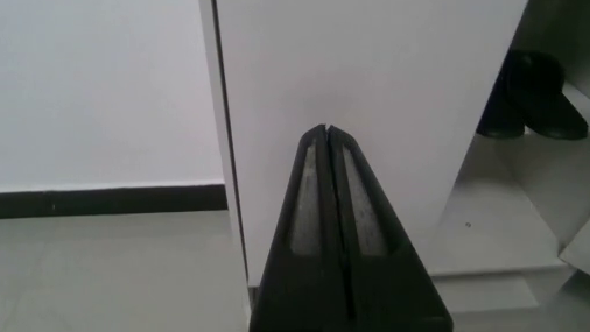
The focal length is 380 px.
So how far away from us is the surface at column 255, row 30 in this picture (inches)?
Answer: 11.4 in.
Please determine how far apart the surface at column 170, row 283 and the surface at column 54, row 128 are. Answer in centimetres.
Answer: 36.0 cm.
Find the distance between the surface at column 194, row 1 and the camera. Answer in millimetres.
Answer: 555 mm.
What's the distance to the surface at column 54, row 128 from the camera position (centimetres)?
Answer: 69.3 cm.
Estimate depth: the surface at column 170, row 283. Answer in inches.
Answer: 28.9 in.
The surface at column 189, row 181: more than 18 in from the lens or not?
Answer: Yes.
